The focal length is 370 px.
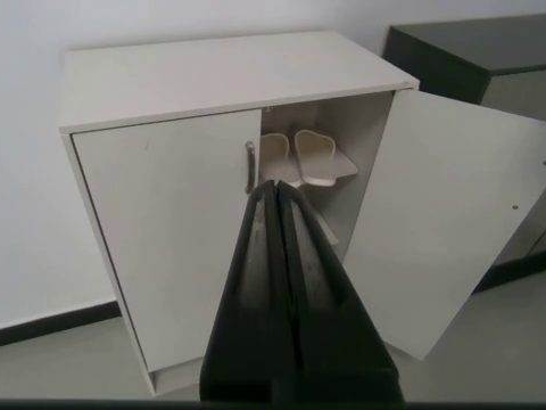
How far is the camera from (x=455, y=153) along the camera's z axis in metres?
0.61

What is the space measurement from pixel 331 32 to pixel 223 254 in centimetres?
50.2

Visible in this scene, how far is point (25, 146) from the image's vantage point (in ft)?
2.28

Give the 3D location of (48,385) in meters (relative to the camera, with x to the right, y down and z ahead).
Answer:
(-0.605, 0.486, 0.943)

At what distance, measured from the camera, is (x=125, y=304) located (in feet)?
2.09

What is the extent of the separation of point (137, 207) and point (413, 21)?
73.9 centimetres

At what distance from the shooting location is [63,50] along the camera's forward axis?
0.62 metres

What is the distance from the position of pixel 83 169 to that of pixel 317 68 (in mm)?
385

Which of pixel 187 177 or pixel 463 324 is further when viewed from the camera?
pixel 463 324

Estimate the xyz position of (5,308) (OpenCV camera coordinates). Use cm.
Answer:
(-71.7, 27.5, 93.1)

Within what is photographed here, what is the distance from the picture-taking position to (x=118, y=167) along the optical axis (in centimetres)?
46.8

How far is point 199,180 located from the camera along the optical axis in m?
0.54

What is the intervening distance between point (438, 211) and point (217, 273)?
0.42m

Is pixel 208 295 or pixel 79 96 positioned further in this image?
pixel 208 295

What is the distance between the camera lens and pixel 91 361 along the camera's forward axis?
100.1cm

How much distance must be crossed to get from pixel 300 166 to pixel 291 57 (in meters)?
0.21

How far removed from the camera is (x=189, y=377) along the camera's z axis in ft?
3.23

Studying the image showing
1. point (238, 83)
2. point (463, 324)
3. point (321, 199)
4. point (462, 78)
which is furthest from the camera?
point (463, 324)

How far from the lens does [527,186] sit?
586 millimetres

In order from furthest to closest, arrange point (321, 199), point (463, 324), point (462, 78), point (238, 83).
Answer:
point (463, 324) > point (321, 199) > point (462, 78) > point (238, 83)

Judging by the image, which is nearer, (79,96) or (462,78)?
(79,96)

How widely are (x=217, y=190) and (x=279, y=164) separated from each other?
0.683ft

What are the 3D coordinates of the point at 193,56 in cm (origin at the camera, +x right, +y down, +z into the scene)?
(-13.3, -24.8, 61.4)
